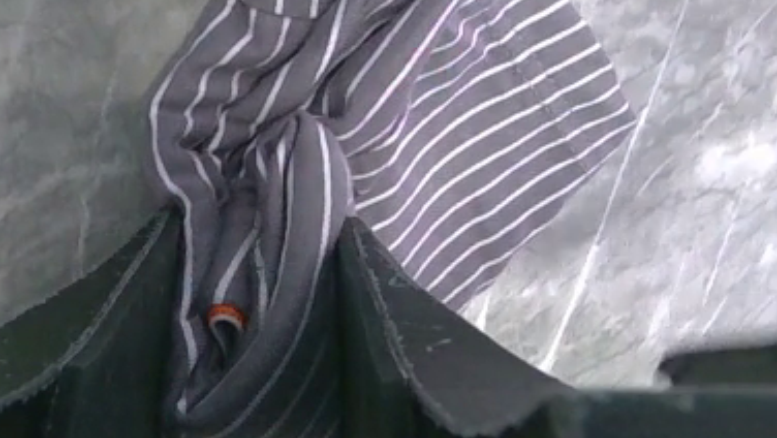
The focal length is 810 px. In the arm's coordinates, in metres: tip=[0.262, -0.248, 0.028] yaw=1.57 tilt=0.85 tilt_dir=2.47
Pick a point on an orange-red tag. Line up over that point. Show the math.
Orange-red tag: at (228, 315)
Spot straight below the gripper: (262, 231)
Gap right in the picture ≈ -0.015 m
Gap up in the picture ≈ -0.007 m
Picture right, in the arm's axes = (cos(yaw), sin(yaw)) = (cos(1.57), sin(1.57)) = (0.001, 1.000)
Picture up, in the arm's axes = (-sin(yaw), cos(yaw)) = (-1.000, 0.001)
Move = gap right × picture right + gap up × picture up = -0.015 × (0.001, 1.000) + (-0.007) × (-1.000, 0.001) = (0.007, -0.015) m
New position = tip + move = (0.262, -0.248) + (0.007, -0.015) = (0.269, -0.263) m
Length of the move = √(0.007² + (-0.015)²) = 0.017 m
Lined up before the move (within 0.02 m)? 0.017 < 0.02, so yes
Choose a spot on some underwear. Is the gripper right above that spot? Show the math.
Underwear: at (381, 110)
Spot straight below the gripper: (262, 231)
Gap right in the picture ≈ 0.023 m
Gap up in the picture ≈ 0.021 m
Picture right, in the arm's axes = (cos(yaw), sin(yaw)) = (cos(1.57), sin(1.57)) = (0.001, 1.000)
Picture up, in the arm's axes = (-sin(yaw), cos(yaw)) = (-1.000, 0.001)
Move = gap right × picture right + gap up × picture up = 0.023 × (0.001, 1.000) + 0.021 × (-1.000, 0.001) = (-0.021, 0.023) m
New position = tip + move = (0.262, -0.248) + (-0.021, 0.023) = (0.241, -0.225) m
Length of the move = √((-0.021)² + 0.023²) = 0.031 m
Lined up (within 0.02 m)? 0.031 ≥ 0.02, so no
